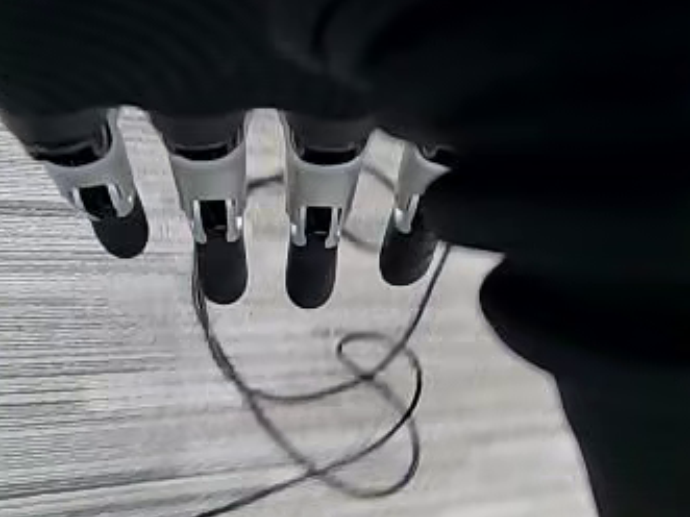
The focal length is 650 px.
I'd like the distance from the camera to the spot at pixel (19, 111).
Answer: 9.0 centimetres
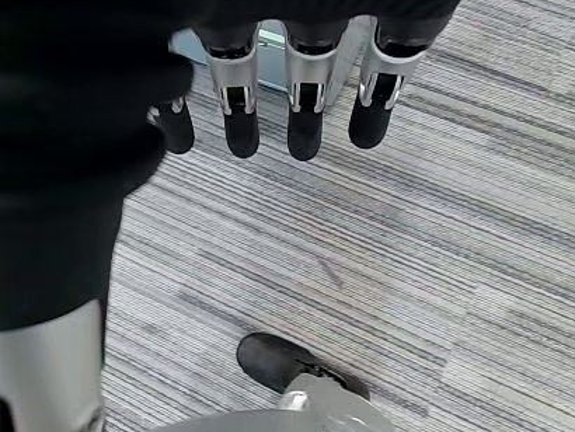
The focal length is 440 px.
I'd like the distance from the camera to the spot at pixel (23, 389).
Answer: 6.2 centimetres
